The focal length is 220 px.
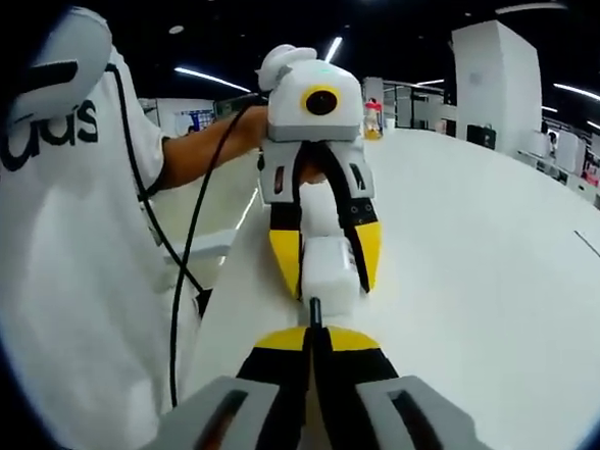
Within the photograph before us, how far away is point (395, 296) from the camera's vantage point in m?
0.143

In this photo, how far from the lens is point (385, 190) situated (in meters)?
0.329

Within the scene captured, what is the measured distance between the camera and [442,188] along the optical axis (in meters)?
0.324

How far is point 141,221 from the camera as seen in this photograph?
0.231 m

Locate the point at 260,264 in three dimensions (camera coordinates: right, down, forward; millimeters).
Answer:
(-37, 37, 196)

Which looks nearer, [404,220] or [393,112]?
[404,220]

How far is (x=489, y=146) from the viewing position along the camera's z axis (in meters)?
1.780

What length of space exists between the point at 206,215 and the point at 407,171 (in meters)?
2.283

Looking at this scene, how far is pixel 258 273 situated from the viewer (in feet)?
0.608

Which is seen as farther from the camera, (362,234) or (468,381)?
(362,234)

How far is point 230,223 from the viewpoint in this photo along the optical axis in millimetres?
2079

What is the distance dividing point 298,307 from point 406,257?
10.9 cm

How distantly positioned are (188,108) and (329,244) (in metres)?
6.778

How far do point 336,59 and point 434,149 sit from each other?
561.5cm

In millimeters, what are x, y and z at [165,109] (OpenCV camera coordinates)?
(-3568, -3037, 4241)

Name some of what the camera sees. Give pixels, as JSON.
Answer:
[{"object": "Type-C cable", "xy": [314, 310]}]

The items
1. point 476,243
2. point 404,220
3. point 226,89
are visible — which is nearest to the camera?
point 476,243

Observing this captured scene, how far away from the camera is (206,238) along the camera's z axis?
1.305 feet
